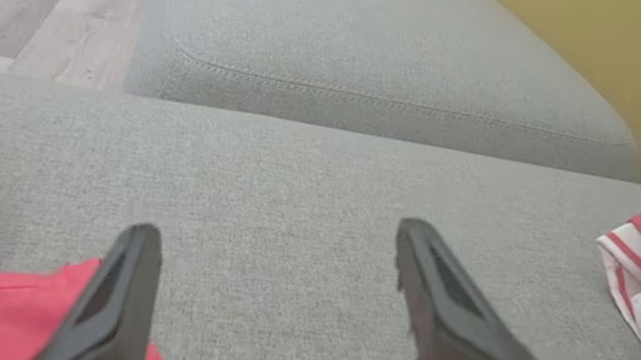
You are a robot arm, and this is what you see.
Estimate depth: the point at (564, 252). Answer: The point at (564, 252) has a depth from the camera of 33.4 centimetres.
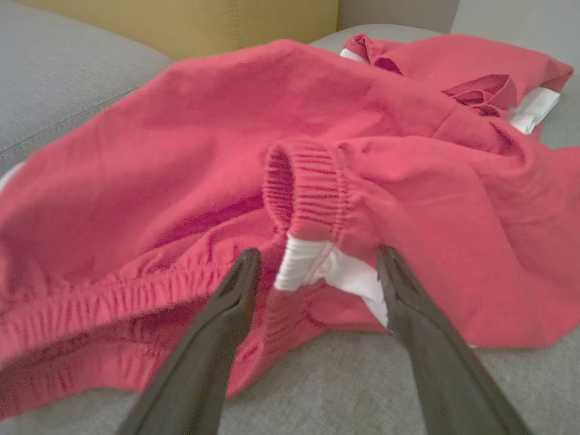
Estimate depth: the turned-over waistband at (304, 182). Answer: The turned-over waistband at (304, 182) has a depth from the camera of 9.5 centimetres.
